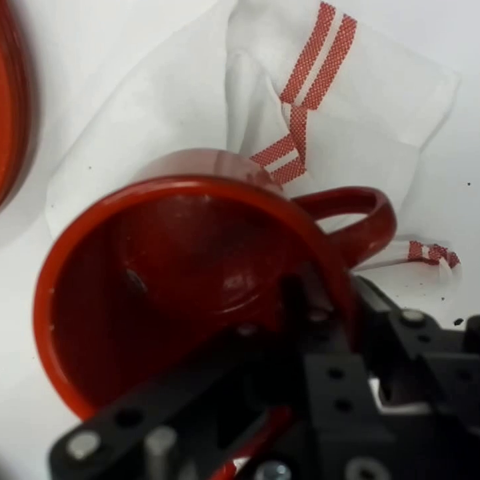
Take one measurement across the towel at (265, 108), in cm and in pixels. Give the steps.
Physical span ≈ 21.1 cm
Edges: (89, 121), (454, 95)
Span in the image = √((454 - 89)² + (121 - 95)²) = 366 px
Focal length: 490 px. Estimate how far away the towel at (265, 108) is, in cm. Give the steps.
Distance = focal length × physical span / span in the image = 490 × 21.1 / 366 = 28.2 cm
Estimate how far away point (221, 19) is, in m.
0.246
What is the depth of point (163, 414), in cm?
9.2
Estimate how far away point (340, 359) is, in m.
0.104
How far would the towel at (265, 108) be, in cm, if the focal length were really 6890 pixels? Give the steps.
Distance = focal length × physical span / span in the image = 6890 × 21.1 / 366 = 397.2 cm
